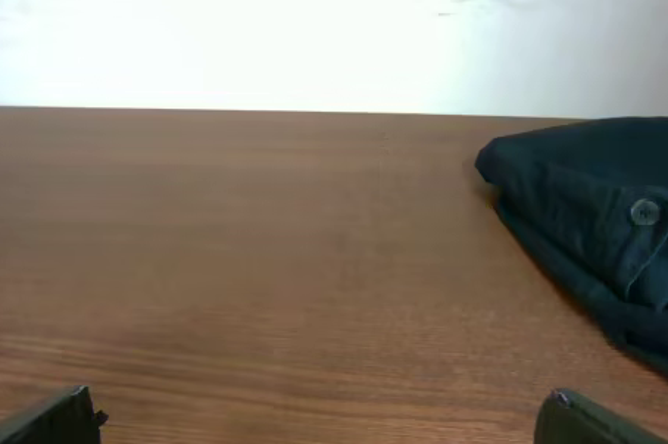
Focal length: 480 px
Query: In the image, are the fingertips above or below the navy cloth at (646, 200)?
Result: below
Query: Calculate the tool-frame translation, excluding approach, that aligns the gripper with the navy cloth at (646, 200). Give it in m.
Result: right by 0.204 meters and down by 0.031 meters
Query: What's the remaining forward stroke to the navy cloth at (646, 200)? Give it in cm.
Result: 20.7 centimeters
